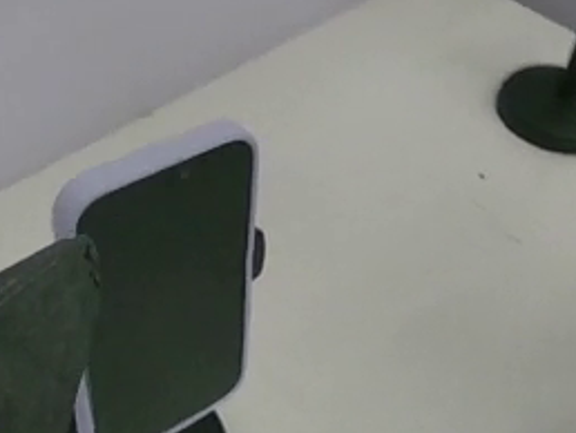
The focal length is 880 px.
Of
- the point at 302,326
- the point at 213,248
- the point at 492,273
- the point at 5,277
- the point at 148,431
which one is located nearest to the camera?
the point at 5,277

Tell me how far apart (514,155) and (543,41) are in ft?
0.618

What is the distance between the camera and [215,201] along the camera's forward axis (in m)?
0.316

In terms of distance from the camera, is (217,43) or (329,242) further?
(217,43)

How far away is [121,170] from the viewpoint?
0.951 feet

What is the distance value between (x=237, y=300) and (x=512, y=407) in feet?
0.875

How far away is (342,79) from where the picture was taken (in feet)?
2.540

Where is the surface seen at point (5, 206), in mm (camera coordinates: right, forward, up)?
(-198, 637, 8)

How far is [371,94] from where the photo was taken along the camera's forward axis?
76.2 cm

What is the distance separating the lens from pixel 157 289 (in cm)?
32.3

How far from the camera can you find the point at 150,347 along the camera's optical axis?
34.1 centimetres

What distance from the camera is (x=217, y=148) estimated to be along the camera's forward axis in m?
0.303

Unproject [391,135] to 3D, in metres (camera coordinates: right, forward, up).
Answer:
(0.087, 0.727, 0.068)

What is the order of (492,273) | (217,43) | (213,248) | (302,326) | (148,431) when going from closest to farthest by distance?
(213,248) < (148,431) < (302,326) < (492,273) < (217,43)

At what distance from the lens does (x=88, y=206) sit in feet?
0.938

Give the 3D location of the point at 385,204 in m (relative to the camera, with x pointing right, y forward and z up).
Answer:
(0.075, 0.667, 0.010)

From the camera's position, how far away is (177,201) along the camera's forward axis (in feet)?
1.002

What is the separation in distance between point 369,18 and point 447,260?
31.2 centimetres

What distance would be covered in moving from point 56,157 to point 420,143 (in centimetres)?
28.7

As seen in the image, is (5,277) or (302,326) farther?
(302,326)

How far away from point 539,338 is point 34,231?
0.354 meters

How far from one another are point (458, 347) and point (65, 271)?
0.469m

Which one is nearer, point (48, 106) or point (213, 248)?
point (213, 248)
